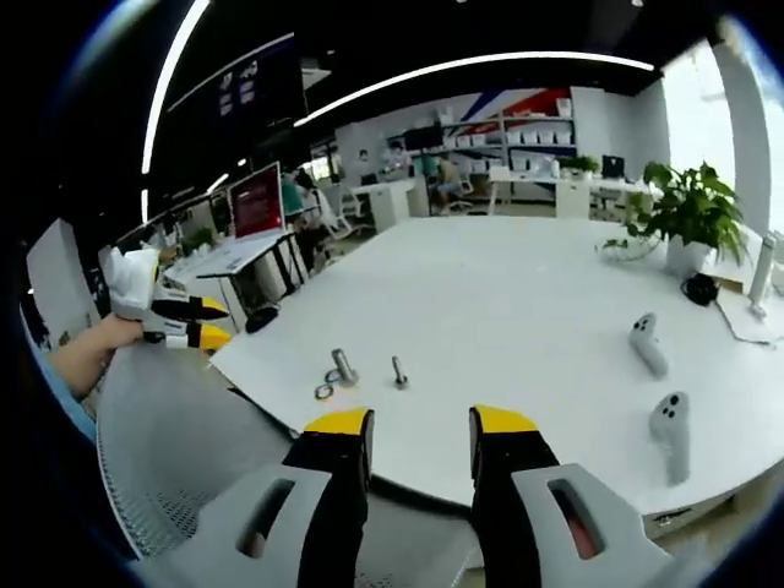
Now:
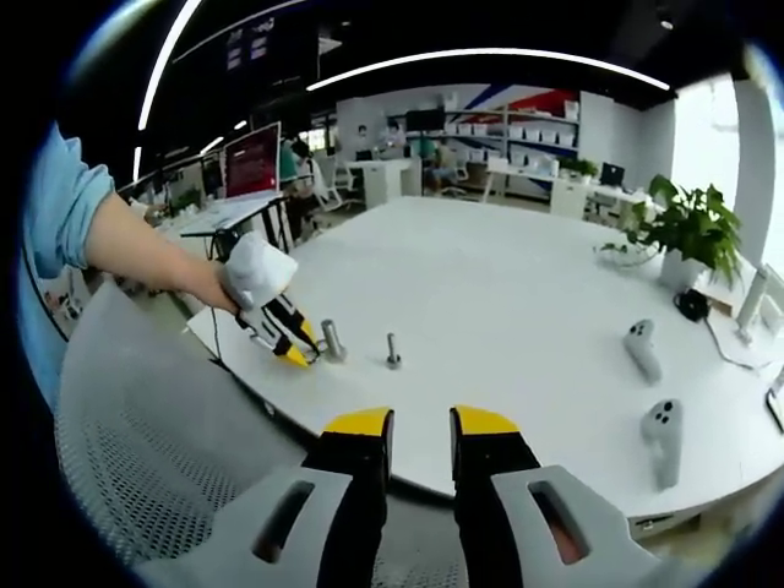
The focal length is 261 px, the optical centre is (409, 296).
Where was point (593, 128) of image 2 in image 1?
[588, 121]
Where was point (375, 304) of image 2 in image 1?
[384, 329]
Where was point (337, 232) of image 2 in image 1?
[347, 261]
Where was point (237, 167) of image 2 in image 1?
[243, 206]
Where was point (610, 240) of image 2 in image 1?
[612, 236]
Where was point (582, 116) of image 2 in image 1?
[576, 112]
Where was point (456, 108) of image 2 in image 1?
[452, 121]
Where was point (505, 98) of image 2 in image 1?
[498, 105]
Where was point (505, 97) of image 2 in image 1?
[498, 103]
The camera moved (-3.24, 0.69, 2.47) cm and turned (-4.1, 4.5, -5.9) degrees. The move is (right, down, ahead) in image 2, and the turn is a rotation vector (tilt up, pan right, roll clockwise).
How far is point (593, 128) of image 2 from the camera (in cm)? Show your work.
Match in image 1: (588, 121)
Lens distortion: too large to triangulate
Depth ≈ 301.3 cm
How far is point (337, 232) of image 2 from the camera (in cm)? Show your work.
Match in image 1: (347, 261)
Lens distortion: small
Corrected for the turn = (347, 261) rotated by (4.1, -4.5, 5.9) degrees = (329, 233)
Parallax in x = 329 − 337 = -8 px, too small to triangulate
Depth ≈ 89.6 cm
